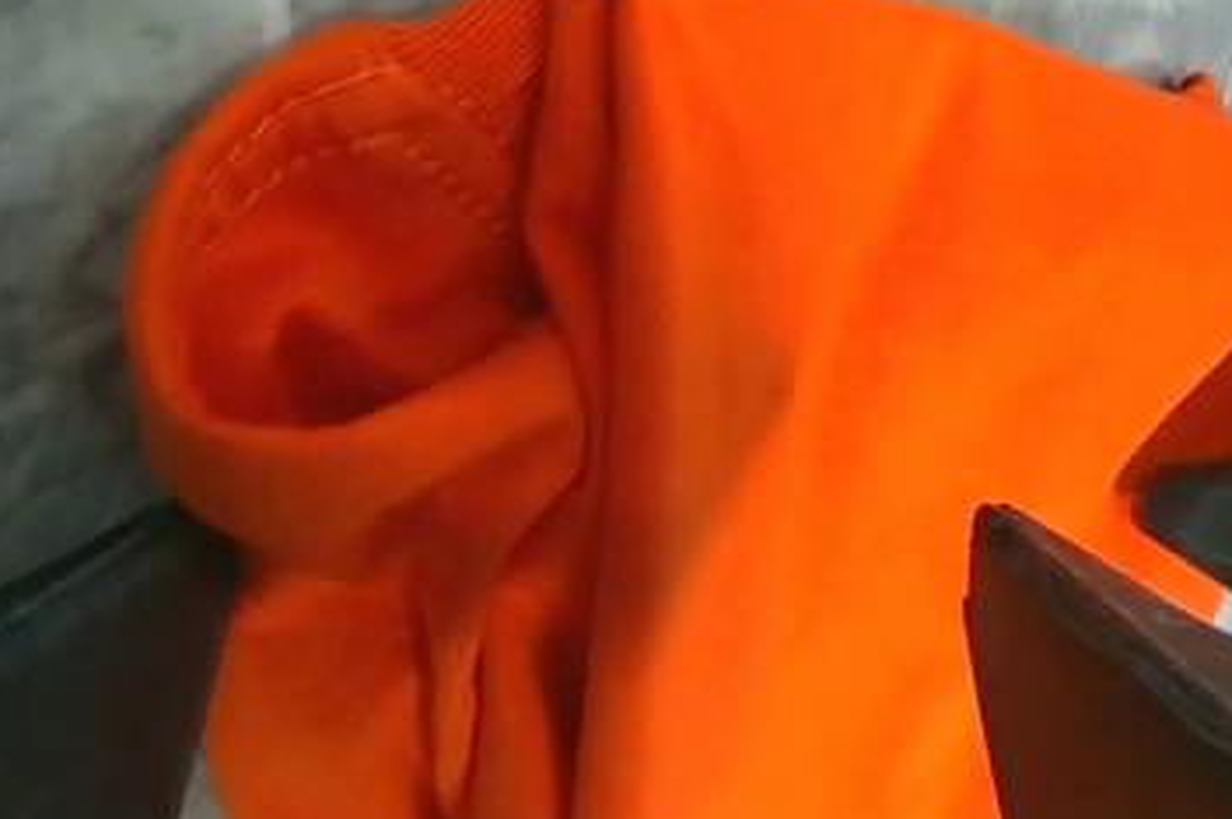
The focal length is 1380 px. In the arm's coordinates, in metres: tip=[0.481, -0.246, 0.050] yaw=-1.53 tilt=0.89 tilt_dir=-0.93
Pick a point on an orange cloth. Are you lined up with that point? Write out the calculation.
Orange cloth: at (603, 323)
Going straight down, the gripper lands at: (526, 491)
Error right in the picture ~ 0.012 m
Error up in the picture ~ 0.017 m
Picture right, in the arm's axes = (cos(yaw), sin(yaw)) = (cos(-1.53), sin(-1.53)) = (0.041, -0.999)
Picture up, in the arm's axes = (-sin(yaw), cos(yaw)) = (0.999, 0.041)
Move = error right * picture right + error up * picture up = 0.012 * (0.041, -0.999) + 0.017 * (0.999, 0.041) = (0.017, -0.011) m
Goal = tip + move = (0.481, -0.246) + (0.017, -0.011) = (0.498, -0.257) m
Distance to move = sqrt(0.017**2 + (-0.011)**2) = 0.02025 m
Lined up (within 0.02 m)? 0.02025 >= 0.02, so no
